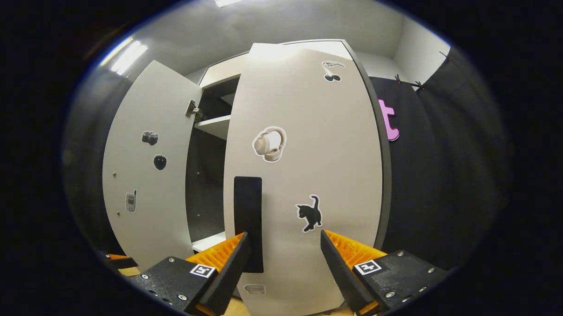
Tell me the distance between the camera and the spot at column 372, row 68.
1119 mm
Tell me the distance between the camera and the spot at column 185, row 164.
371 mm
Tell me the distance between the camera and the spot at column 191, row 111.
379 mm
